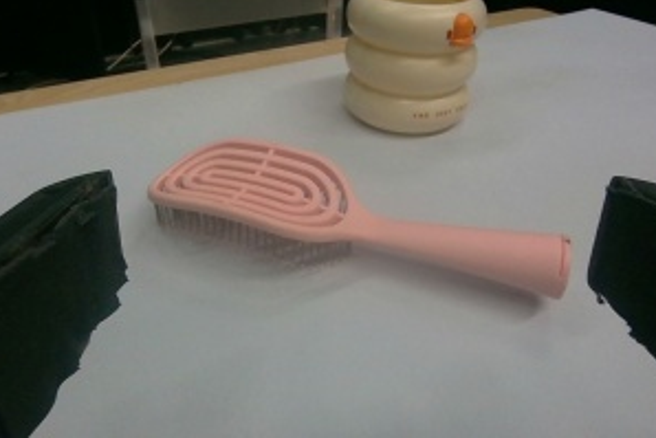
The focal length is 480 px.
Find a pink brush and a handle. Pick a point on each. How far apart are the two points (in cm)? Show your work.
Pink brush: at (256, 192), depth ~ 25.8 cm
Handle: at (518, 258), depth ~ 22.3 cm
Difference across the image ~ 13.0 cm
Depth difference = 25.8 - 22.3 = 3.5 cm
Total distance = sqrt(difference across the image**2 + depth difference**2) = sqrt(13.0**2 + 3.5**2) = 13.5 cm
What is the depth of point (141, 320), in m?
0.227
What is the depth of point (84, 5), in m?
1.531
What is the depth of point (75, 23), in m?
1.580
